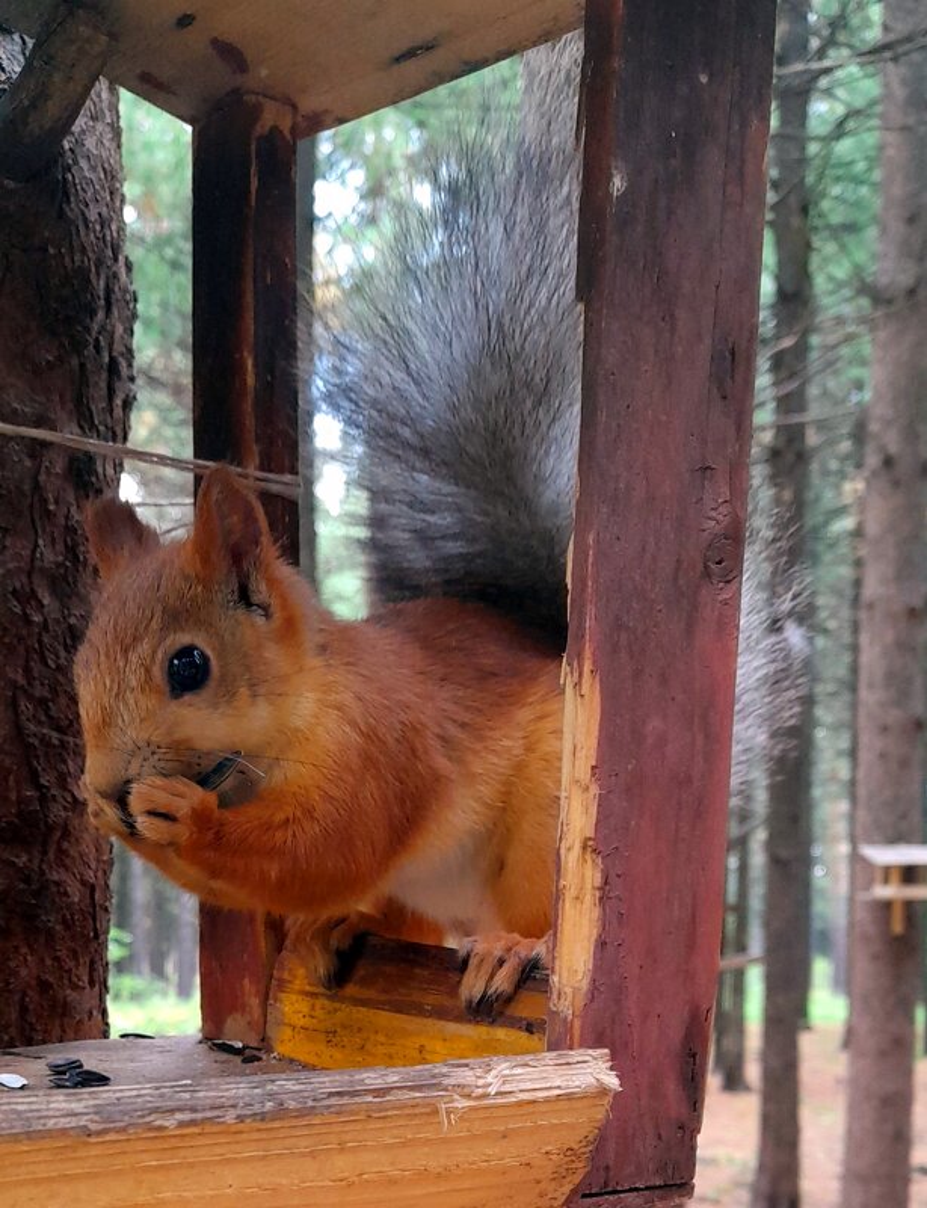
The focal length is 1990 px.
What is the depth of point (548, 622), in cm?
48.4
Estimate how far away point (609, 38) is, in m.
0.334
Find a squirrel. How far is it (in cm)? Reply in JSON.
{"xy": [446, 618], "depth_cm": 46.6}
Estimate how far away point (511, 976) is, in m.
0.378
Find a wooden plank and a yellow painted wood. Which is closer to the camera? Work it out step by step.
Wooden plank: pixel (246, 420), depth ~ 44.7 cm
Yellow painted wood: pixel (394, 1012), depth ~ 39.8 cm
Comparison: 39.8 < 44.7
Answer: yellow painted wood
